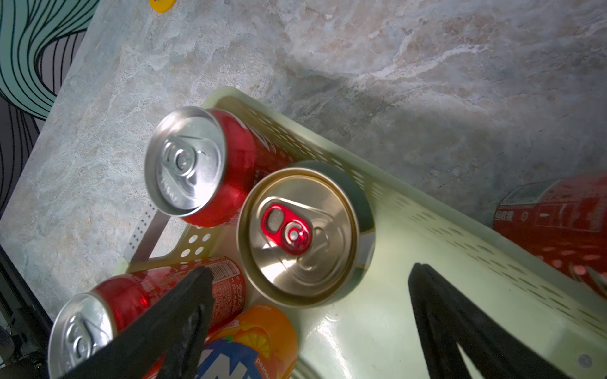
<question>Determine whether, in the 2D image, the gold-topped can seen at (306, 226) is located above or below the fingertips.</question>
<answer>Above.</answer>
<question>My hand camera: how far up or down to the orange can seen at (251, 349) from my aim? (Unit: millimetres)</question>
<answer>Down 75 millimetres.</answer>
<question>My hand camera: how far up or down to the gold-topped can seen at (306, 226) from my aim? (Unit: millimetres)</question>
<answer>Up 24 millimetres.</answer>
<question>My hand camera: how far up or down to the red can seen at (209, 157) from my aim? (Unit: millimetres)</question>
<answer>Up 50 millimetres.</answer>
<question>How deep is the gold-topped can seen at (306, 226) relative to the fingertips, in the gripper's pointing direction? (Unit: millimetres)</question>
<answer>25 millimetres.</answer>
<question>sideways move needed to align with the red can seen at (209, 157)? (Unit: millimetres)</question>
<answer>Left 58 millimetres.</answer>
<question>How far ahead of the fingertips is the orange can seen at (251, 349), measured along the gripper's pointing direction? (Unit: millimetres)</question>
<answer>25 millimetres.</answer>
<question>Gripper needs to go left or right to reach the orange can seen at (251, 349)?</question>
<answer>Left.</answer>
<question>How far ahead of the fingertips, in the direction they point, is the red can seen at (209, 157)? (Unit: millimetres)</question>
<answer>47 millimetres.</answer>
